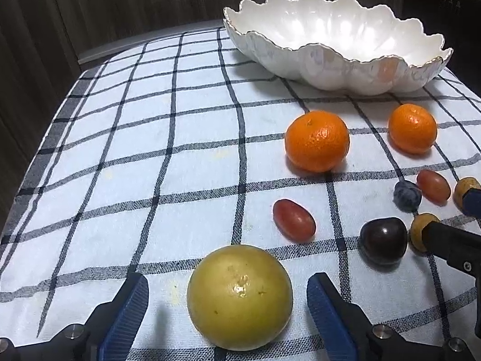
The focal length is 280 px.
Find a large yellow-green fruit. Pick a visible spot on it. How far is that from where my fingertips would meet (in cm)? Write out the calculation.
Where the fingertips would meet: at (226, 277), depth ≈ 13.1 cm
Large yellow-green fruit: at (240, 297), depth ≈ 9.8 cm
Ahead = object depth - fingertip depth = 9.8 - 13.1 = -3.3 cm
Right of the fingertips ≈ 0.5 cm
Down from the fingertips ≈ -0.1 cm
Straight-line distance = sqrt(ahead^2 + right^2 + down^2) = sqrt((-3.3)^2 + 0.5^2 + (-0.1)^2) = 3.3 cm
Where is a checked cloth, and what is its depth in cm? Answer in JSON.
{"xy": [140, 176], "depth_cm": 20.7}
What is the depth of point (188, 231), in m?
0.17
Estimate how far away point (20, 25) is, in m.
0.50
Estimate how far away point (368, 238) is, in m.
0.14
